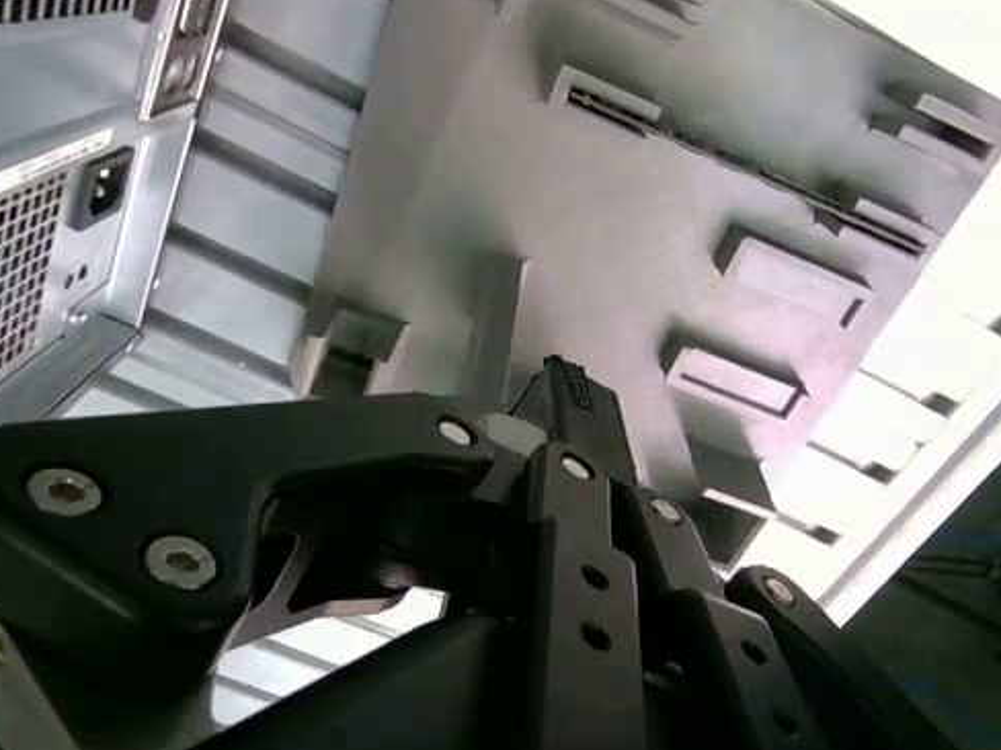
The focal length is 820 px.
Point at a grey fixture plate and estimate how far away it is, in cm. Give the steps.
Pixel: (472, 173)
Edge pixels: (365, 110), (897, 303)
Size in the image = √((897 - 365)² + (303 - 110)²) = 566 px
Physical size ≈ 21.4 cm
Distance from the camera = focal length × physical size / size in the image = 820 × 21.4 / 566 = 31.0 cm
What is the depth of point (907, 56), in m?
0.272
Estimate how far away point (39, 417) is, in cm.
26.9
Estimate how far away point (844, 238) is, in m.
0.281
